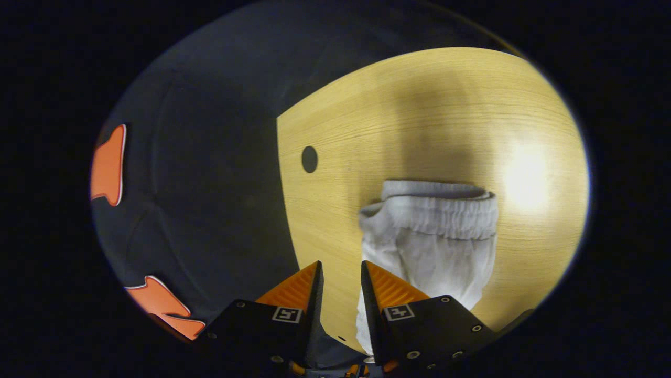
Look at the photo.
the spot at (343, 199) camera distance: 0.340 m
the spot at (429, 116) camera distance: 0.178 m
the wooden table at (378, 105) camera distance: 0.225 m
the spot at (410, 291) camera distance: 0.091 m
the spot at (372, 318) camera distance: 0.076 m
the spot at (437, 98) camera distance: 0.159 m
